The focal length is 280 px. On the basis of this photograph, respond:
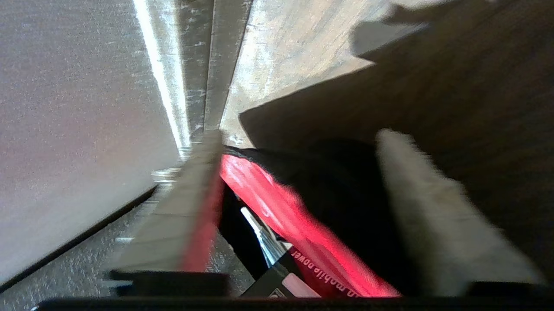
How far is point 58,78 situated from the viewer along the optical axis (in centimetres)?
18.1

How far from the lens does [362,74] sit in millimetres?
154

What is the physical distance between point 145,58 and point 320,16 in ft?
0.460

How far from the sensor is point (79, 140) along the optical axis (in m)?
0.271

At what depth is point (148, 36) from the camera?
19.0 centimetres

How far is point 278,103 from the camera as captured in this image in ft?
0.830

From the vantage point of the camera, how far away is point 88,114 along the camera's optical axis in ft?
0.781

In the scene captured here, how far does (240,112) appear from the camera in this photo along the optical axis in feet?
1.117

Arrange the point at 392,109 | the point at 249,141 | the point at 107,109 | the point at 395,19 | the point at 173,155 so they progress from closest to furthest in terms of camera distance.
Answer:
the point at 395,19 → the point at 392,109 → the point at 107,109 → the point at 249,141 → the point at 173,155

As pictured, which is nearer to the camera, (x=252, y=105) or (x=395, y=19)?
(x=395, y=19)

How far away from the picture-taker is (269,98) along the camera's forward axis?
0.260 metres

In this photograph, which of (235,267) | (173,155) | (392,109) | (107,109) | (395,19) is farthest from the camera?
(235,267)

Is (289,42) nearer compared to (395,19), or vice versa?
(395,19)

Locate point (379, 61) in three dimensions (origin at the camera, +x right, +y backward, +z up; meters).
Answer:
(0.051, -0.140, 0.048)

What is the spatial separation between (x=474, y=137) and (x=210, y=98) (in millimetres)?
285

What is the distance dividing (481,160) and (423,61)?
0.054 m

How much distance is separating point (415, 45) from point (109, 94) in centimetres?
23.0

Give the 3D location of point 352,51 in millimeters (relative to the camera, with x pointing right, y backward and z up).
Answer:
(39, -148, 56)

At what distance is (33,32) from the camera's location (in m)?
0.141

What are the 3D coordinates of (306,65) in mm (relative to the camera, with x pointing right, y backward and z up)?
(18, -184, 61)

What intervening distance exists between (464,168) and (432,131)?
0.96 inches

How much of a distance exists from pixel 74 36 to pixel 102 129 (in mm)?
141

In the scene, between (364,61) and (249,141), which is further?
(249,141)
